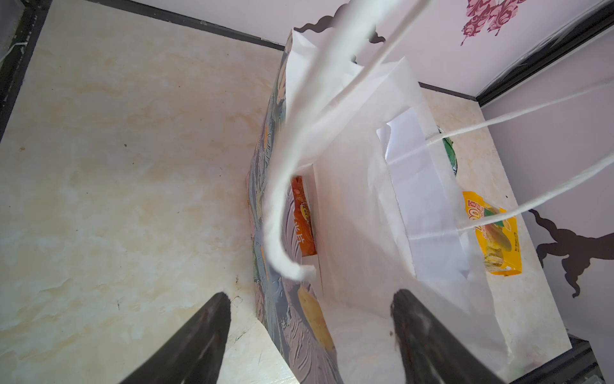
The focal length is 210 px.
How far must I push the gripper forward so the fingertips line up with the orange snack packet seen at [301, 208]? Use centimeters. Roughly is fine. 24 cm.
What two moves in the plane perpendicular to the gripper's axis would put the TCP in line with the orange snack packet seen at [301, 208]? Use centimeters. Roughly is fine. 1 cm to the left, 10 cm down.
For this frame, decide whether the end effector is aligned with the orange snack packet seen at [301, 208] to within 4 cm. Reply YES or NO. NO.
